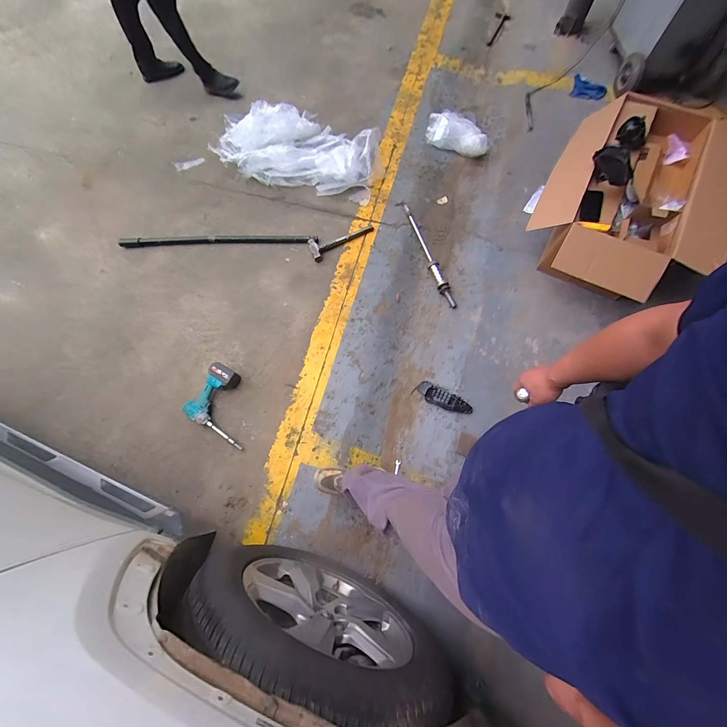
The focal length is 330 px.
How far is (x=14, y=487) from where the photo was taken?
84.3cm

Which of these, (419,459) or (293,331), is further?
(293,331)

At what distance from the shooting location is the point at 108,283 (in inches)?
64.10

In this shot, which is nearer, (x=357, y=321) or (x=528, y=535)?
(x=528, y=535)

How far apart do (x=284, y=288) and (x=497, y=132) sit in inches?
64.23

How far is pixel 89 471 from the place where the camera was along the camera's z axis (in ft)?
3.714

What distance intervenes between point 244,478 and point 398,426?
66.9 centimetres

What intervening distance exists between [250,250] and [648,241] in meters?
1.739

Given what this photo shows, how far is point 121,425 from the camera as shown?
1.420m

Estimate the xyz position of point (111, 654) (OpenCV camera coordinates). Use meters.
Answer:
(-0.349, 0.403, 0.456)

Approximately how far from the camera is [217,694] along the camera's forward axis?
47.5 centimetres

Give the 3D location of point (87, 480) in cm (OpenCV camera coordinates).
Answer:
(-92.1, 39.1, 110.1)

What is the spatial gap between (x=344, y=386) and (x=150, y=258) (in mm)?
1191

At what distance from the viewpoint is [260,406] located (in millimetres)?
1443

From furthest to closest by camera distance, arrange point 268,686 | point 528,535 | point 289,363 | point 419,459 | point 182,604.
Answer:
point 289,363 → point 419,459 → point 182,604 → point 268,686 → point 528,535

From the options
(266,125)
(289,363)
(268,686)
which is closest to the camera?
(268,686)

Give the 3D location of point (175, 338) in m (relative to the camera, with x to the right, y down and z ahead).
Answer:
(-0.860, -0.116, 1.507)

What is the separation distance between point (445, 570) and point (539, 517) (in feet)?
1.084

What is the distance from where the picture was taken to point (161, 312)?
62.00 inches

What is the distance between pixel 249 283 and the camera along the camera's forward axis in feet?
5.211

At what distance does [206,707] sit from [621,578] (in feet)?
1.799

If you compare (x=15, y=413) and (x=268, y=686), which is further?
(x=15, y=413)

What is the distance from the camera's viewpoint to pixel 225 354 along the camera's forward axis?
4.918 feet
